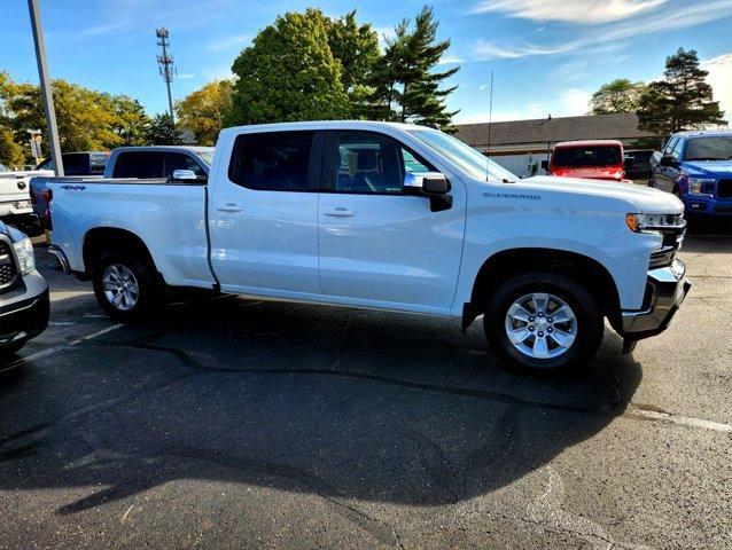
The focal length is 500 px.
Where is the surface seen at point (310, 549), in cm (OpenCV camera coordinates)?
(-26, 127, 232)

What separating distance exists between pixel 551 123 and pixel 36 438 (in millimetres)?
57379

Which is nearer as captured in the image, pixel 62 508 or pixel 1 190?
pixel 62 508

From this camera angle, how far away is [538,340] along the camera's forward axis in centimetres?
399

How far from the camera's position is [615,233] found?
3.55 m

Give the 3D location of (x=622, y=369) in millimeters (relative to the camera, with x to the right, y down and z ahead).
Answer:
(2127, 785, 4176)

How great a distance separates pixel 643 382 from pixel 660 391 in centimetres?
17

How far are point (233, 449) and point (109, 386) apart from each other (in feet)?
5.20

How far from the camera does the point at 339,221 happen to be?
4320mm

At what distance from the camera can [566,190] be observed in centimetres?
373

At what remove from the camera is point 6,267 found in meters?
4.07

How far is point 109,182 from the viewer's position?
220 inches

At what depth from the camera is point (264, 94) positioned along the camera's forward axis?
130 feet

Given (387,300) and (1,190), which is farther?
(1,190)

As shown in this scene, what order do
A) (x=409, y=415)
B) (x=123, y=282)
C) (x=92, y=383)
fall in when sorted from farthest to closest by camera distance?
(x=123, y=282) → (x=92, y=383) → (x=409, y=415)

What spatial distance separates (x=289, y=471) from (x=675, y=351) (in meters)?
3.64

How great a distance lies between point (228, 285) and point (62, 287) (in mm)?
4181

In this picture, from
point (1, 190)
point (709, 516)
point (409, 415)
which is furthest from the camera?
point (1, 190)

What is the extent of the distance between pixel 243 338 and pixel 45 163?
51.2ft

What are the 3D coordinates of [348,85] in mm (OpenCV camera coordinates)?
(-1670, -17833, 47281)

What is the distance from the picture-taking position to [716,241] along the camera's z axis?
31.8 feet

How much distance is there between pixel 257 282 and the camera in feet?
15.9

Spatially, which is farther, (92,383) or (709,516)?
(92,383)
